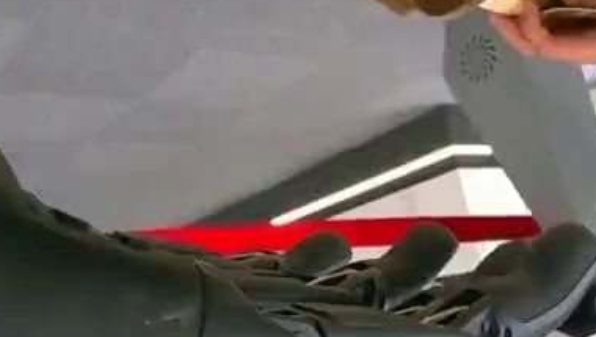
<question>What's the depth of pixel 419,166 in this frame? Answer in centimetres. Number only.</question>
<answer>331.8</answer>
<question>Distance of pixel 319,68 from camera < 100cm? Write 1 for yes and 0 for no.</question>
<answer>0</answer>
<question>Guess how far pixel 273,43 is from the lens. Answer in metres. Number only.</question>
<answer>2.312</answer>
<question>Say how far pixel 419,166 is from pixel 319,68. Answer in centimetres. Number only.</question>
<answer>99.0</answer>
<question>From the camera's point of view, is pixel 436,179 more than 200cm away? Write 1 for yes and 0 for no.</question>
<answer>1</answer>
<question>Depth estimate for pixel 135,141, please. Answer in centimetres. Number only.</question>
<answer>307.2</answer>
